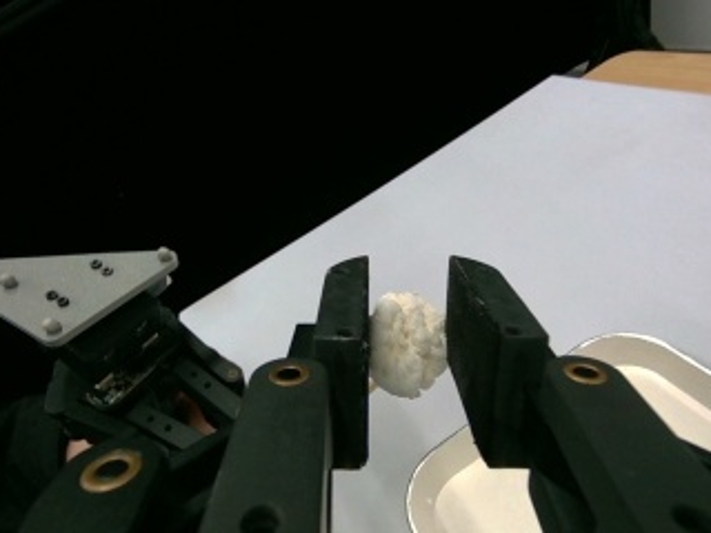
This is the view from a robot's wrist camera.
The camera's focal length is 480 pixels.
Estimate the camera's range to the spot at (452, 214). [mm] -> 424 millimetres
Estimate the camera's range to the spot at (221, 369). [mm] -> 238 millimetres
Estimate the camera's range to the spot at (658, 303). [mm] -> 261 millimetres
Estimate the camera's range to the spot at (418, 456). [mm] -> 258 millimetres
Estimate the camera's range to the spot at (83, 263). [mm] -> 202 millimetres
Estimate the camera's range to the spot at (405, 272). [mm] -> 391 millimetres
